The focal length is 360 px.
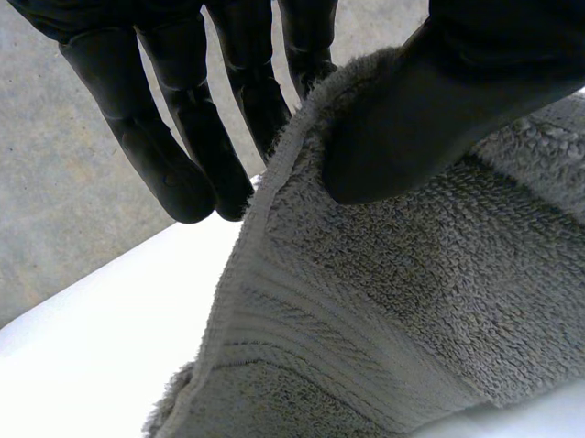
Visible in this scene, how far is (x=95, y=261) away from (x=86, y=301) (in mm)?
120

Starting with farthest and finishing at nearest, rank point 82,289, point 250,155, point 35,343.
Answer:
point 250,155
point 82,289
point 35,343

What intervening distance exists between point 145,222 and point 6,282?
223 millimetres

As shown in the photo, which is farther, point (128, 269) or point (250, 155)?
point (250, 155)

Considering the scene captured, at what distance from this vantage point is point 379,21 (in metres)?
0.72

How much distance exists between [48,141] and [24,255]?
0.18 m

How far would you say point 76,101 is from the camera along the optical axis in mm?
544

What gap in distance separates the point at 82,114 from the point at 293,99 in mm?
357

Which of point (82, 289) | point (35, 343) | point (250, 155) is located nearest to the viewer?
point (35, 343)

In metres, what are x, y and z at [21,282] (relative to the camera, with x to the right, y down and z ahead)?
(-0.429, 0.101, 0.565)

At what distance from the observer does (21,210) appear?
0.55 m

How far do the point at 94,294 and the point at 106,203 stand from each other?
16.0cm

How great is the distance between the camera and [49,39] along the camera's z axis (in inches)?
20.26

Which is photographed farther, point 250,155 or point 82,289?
point 250,155

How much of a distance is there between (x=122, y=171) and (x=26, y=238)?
0.18 meters

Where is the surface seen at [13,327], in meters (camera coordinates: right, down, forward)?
(-0.421, 0.164, 0.538)

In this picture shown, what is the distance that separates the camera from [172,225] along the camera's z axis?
0.63 meters

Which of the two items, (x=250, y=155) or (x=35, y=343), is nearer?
(x=35, y=343)

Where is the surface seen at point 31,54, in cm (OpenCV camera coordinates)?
(-37.1, -23.4, 51.0)

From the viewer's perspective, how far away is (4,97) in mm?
509

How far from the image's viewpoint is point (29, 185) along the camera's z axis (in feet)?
1.78

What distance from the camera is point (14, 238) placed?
21.63 inches

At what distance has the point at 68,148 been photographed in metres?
0.55
